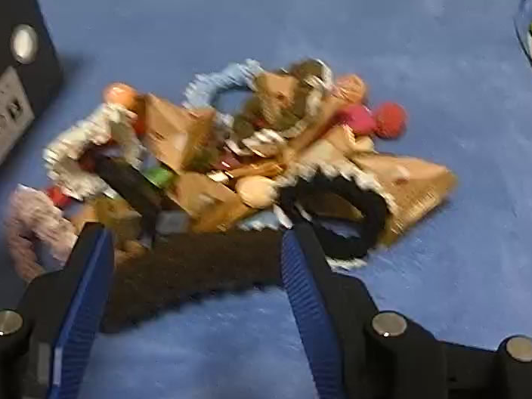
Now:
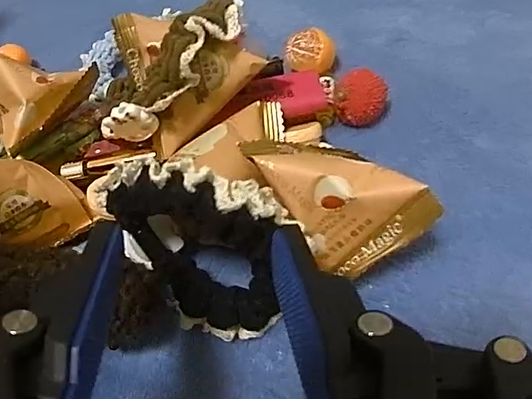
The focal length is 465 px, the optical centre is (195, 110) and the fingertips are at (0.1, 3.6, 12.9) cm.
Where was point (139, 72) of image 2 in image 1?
[272, 111]
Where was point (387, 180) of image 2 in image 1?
[426, 166]
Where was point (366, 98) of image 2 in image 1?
[394, 120]
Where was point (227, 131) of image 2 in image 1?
[331, 146]
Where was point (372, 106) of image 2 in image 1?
[398, 125]
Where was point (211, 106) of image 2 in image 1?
[313, 131]
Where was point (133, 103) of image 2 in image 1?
[273, 131]
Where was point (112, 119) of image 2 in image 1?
[257, 142]
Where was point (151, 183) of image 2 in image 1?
[325, 178]
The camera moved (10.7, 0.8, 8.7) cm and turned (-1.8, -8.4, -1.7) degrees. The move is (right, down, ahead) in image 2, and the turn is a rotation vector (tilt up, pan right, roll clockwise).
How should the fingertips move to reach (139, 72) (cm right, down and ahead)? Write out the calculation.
Match in image 1: (272, 111)
Lens distortion: small
Corrected for the turn = (272, 111) rotated by (1.8, 8.4, 1.7) degrees = (345, 100)
Shift in x = 345 - 139 = 206 px
Pixels from centre = 345 - 195 = 150 px
Depth = (focal length * move right - pixels from centre * move ahead) / shift = (465 * 10.7 - 150 * 8.7) / 206 = (4975.5 - 1305) / 206 = 3670.5 / 206 = 17.8 cm
Right of the camera = (x - centre x) * depth / focal length = (139 - 195) * 17.8 / 465 = -2.1 cm
Down from the camera = (y - centre y) * depth / focal length = (72 - 110) * 17.8 / 465 = -1.5 cm
Offset = (right, down, depth) - fingertips = (-2.1, -1.5, 17.8) - (0.1, 3.6, 12.9) = (-2.2, -5.1, 4.9) cm
Would closing now pinch that exact spot? no
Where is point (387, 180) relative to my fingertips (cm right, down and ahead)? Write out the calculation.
Match in image 1: (426, 166)
Lens distortion: too large to triangulate
Depth by eye ~ 13.3 cm
Right of the camera ~ 5.9 cm
Down from the camera ~ 2.2 cm
Offset = (right, down, depth) - fingertips = (5.9, 2.2, 13.3) - (0.1, 3.6, 12.9) = (5.8, -1.4, 0.4) cm
Would closing now pinch that exact spot? no
